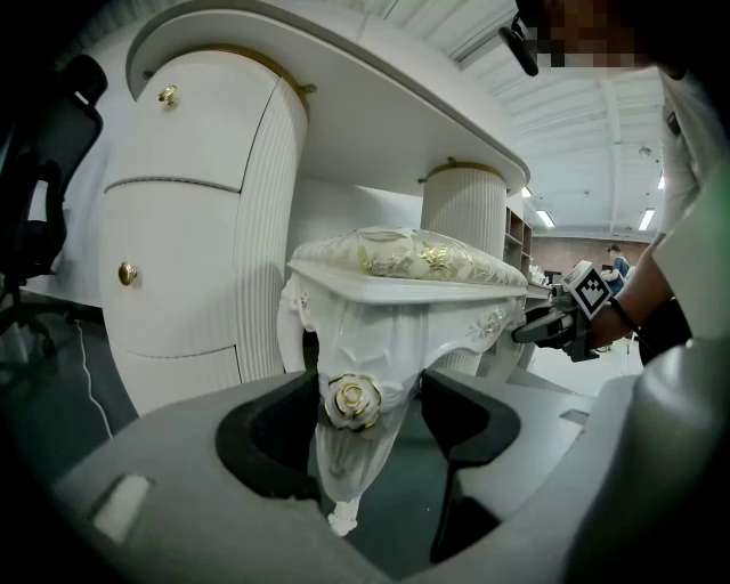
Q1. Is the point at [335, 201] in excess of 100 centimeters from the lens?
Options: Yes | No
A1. No

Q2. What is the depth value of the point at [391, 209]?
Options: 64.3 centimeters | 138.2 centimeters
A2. 64.3 centimeters

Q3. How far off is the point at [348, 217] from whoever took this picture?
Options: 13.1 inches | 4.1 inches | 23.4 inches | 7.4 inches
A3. 23.4 inches

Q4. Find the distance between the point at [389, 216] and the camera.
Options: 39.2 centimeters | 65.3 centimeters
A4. 65.3 centimeters

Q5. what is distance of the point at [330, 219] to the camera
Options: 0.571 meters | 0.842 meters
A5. 0.571 meters

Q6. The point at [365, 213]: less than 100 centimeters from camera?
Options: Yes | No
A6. Yes

